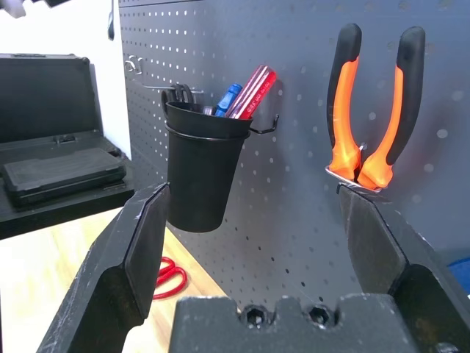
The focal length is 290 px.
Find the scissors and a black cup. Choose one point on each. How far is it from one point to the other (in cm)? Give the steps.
Scissors: at (172, 270), depth ≈ 49.8 cm
Black cup: at (206, 143), depth ≈ 25.7 cm
Difference in the image plane ≈ 20.9 cm
Depth difference = 49.8 - 25.7 = 24.1 cm
Distance = √(difference in the image plane² + depth difference²) = √(20.9² + 24.1²) = 31.9 cm
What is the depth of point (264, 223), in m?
0.345
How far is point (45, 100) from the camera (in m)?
1.149
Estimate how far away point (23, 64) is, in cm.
106.9
